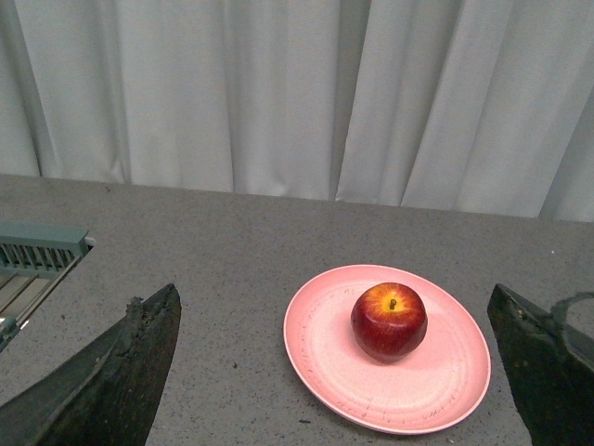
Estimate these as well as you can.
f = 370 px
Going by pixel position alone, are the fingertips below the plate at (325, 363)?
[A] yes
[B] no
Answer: B
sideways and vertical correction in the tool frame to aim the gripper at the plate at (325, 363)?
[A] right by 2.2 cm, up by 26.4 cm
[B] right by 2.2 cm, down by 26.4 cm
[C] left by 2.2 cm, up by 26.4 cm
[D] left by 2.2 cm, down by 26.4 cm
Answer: B
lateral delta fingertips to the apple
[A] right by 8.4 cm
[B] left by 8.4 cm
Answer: A
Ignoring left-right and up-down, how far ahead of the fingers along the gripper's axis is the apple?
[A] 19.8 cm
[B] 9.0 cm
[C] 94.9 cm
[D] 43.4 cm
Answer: A
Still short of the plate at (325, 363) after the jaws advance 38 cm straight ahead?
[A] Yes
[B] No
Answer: B
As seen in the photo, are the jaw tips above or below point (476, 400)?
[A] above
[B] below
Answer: A
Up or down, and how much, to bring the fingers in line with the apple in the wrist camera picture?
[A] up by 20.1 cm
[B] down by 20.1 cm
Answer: B
